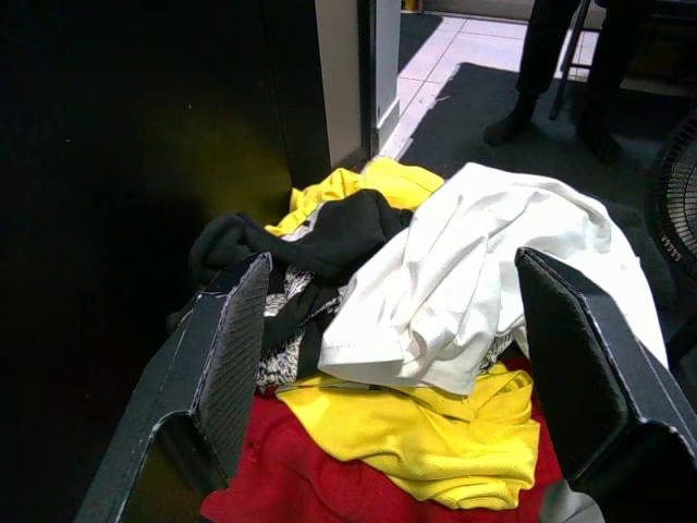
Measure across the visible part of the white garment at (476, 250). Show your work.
Actual size ≈ 12.8 cm
Opposite edges: (465, 166), (491, 350)
Apparent size = √((491 − 465)² + (350 − 166)²) = 186 px
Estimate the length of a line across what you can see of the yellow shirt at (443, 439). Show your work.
Actual size ≈ 14.7 cm
Opposite edges: (322, 448), (538, 433)
Apparent size = √((538 − 322)² + (448 − 433)²) = 217 px
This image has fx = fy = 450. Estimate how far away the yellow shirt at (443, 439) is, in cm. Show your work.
Distance = focal length × actual size ÷ apparent size = 450 × 14.7 ÷ 217 = 30.5 cm
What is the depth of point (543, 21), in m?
1.194
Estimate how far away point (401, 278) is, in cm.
27.6
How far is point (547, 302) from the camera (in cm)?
9.5
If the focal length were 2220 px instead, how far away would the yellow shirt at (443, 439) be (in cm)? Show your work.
Distance = focal length × actual size ÷ apparent size = 2220 × 14.7 ÷ 217 = 150.4 cm
